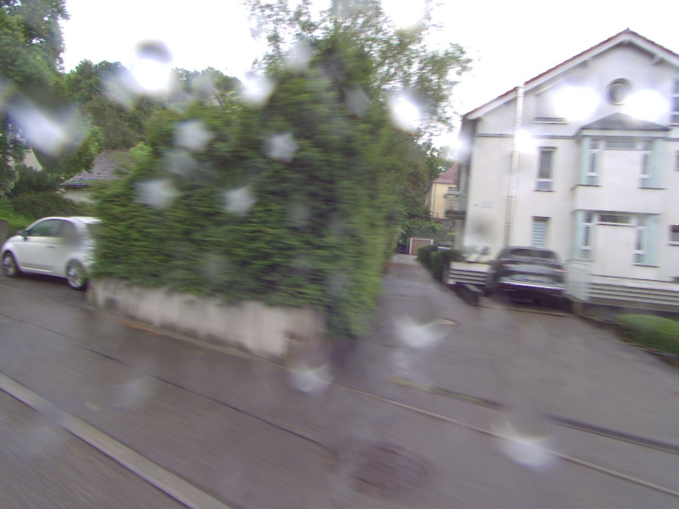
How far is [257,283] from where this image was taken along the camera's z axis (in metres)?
5.59

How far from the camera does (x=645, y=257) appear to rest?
1491cm

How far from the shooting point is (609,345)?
7.83 m

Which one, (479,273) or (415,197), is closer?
(479,273)

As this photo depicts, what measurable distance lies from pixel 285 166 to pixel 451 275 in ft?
38.6

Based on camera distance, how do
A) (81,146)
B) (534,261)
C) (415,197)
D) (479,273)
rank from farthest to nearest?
(415,197) → (81,146) → (479,273) → (534,261)

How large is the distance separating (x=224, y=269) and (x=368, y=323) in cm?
258

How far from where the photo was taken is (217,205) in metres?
5.84

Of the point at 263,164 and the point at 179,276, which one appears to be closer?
the point at 263,164

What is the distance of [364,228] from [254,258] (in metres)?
1.83

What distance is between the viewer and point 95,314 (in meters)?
6.96

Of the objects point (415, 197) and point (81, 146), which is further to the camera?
point (415, 197)

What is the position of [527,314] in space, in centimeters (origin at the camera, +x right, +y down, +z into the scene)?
(450, 139, 983)

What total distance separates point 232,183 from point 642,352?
783 cm

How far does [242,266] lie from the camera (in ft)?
18.9

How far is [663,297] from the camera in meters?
14.2

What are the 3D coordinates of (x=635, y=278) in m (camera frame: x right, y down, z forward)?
(10.27, 0.80, 14.18)

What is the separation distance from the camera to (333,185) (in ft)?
18.0

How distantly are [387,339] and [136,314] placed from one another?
409 centimetres

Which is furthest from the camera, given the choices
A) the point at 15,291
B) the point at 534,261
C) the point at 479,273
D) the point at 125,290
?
the point at 479,273

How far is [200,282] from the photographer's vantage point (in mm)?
6096

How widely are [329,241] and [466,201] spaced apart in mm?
15805

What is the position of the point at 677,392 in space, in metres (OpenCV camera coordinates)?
(5.10, 1.99, 6.09)
